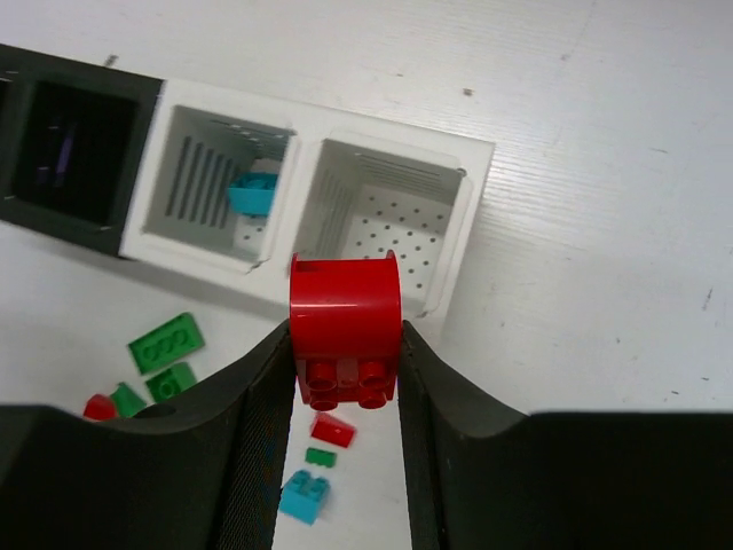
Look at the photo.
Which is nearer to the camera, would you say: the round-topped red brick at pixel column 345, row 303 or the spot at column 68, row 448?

The spot at column 68, row 448.

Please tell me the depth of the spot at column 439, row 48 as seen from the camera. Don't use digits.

Thirty-five centimetres.

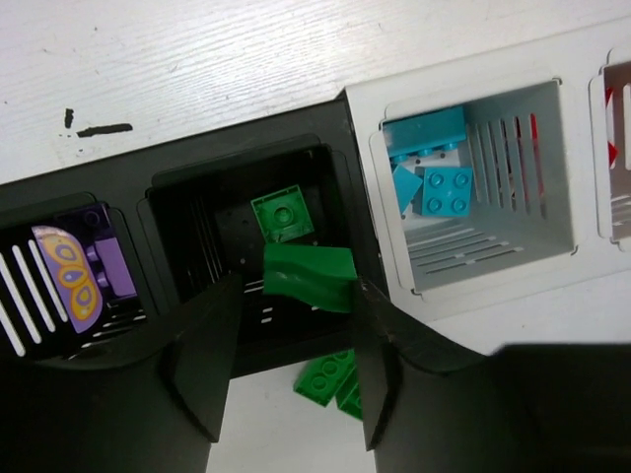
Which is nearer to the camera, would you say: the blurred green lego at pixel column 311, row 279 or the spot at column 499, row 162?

The blurred green lego at pixel column 311, row 279.

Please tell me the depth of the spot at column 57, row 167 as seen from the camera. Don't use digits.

Twenty-seven centimetres.

